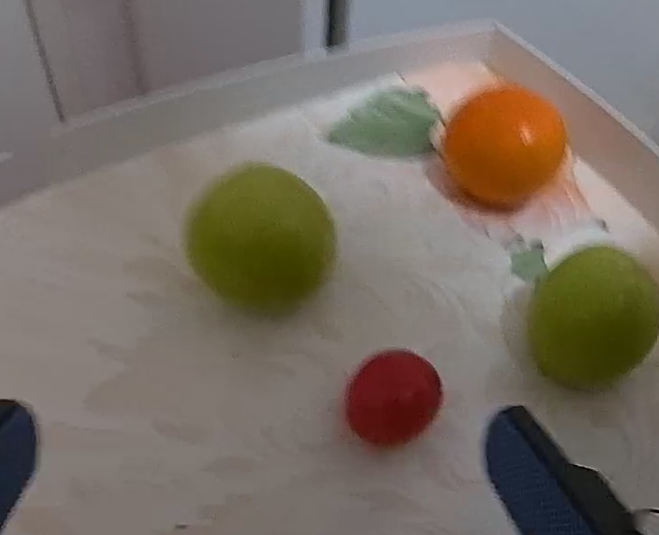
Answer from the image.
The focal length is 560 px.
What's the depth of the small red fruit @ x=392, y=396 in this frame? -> 16.9 cm.
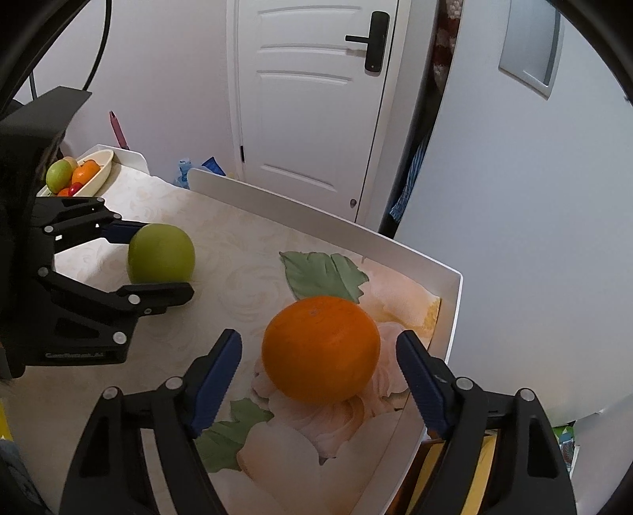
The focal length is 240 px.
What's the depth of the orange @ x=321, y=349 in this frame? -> 9.8 cm.
